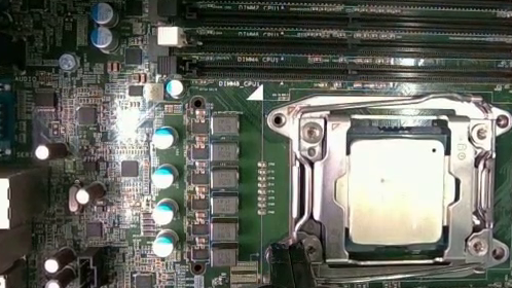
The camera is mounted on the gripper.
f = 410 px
Prompt: What's the actual width across the cpu? [cm]
Response: Approximately 3.9 cm

